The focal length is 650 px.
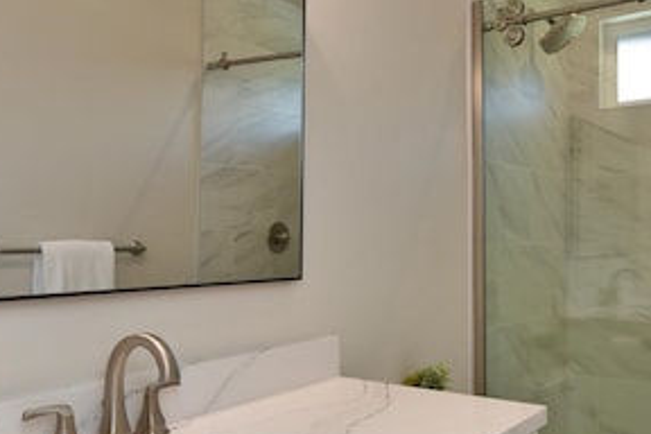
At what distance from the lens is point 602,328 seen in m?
2.24

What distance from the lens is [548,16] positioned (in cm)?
221

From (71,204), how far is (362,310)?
79cm

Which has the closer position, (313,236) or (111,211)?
(111,211)

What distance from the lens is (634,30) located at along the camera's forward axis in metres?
2.08

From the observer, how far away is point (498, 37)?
226 cm

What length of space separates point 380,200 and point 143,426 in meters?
0.90

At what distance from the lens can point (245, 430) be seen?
44.7 inches

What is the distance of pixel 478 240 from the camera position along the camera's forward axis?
218 cm

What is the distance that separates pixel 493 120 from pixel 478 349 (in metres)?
0.79

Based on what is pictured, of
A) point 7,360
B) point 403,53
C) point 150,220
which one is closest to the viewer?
point 7,360

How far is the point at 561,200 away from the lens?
7.72 feet

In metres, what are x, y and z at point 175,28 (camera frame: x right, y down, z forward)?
(-0.27, -0.35, 1.30)

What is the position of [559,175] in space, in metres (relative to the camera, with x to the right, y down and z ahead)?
(0.88, -0.15, 2.36)

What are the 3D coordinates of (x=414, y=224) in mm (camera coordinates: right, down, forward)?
(270, 25, 1899)

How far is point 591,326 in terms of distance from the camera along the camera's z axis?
7.49ft

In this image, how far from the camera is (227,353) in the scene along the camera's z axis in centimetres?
133

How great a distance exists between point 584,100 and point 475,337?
94cm

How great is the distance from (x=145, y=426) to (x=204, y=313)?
0.87 feet

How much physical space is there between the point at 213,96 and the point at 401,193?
685 mm

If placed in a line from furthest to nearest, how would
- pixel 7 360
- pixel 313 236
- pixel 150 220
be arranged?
pixel 313 236
pixel 150 220
pixel 7 360

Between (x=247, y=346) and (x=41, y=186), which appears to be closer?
(x=41, y=186)
